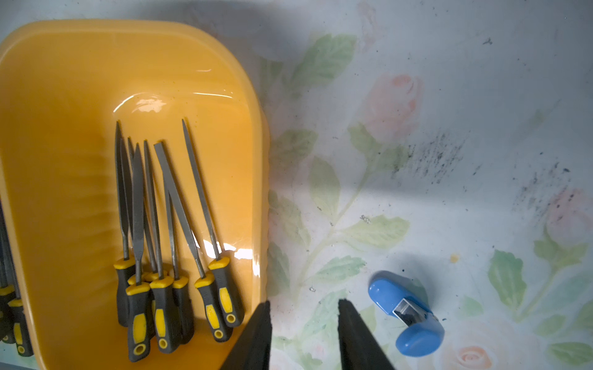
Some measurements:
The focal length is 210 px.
Input: pointing line of jaws within 5 centimeters of the small blue clip at (404, 307)
(Y/N)
Output: N
Input: How far is the small blue clip at (404, 307) beyond where the jaws currently end, along the gripper axis?
Output: 5.5 centimeters
